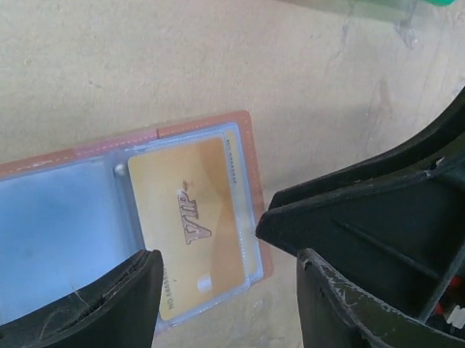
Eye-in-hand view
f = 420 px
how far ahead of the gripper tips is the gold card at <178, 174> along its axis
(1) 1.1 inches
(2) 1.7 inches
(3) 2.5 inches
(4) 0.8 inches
3
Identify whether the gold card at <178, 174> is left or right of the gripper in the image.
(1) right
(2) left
2
